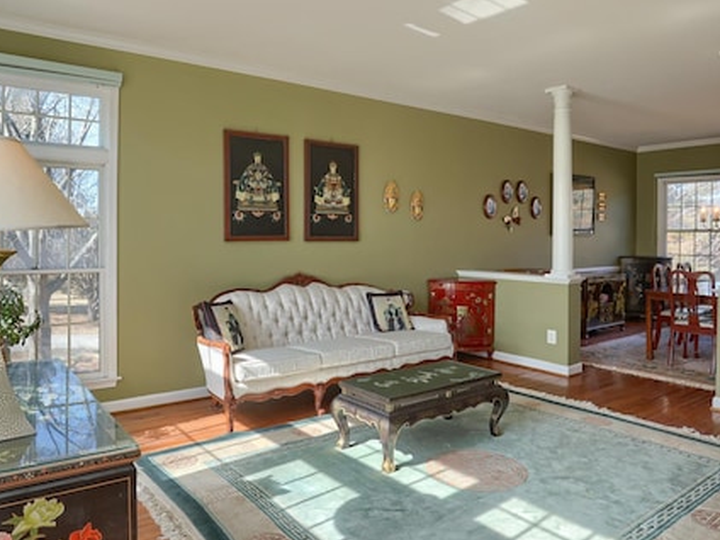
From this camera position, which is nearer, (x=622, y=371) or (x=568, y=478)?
(x=568, y=478)

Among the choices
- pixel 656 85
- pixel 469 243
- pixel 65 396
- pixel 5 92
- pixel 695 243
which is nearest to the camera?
pixel 65 396

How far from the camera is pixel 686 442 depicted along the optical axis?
3604mm

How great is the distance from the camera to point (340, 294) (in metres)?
4.98

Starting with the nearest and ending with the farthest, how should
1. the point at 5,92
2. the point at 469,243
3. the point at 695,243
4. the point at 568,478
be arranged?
the point at 568,478, the point at 5,92, the point at 469,243, the point at 695,243

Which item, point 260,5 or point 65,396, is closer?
point 65,396

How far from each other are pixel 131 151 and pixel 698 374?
5314 mm

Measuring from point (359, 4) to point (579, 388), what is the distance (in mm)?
3614

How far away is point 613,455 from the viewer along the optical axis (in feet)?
11.0

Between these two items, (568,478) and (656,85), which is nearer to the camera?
(568,478)

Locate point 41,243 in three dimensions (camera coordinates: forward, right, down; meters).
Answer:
(3.83, -2.22, -0.19)

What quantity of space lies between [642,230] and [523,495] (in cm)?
757

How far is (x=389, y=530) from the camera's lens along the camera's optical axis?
2471mm

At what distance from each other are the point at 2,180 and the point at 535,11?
326 centimetres

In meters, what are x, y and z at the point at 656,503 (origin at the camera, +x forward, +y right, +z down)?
(2.76, 1.40, 1.10)

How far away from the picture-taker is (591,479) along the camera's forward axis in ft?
9.87

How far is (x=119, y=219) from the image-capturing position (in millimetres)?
4033

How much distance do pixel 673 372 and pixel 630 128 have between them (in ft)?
11.6

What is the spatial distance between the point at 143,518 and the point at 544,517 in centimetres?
183

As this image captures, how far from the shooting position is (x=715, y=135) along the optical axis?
7.93 meters

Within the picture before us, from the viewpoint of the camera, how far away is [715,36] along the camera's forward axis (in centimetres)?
403

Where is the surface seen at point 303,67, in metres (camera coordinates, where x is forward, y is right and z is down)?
(4.69, -0.49, -1.73)

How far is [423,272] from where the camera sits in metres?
6.10
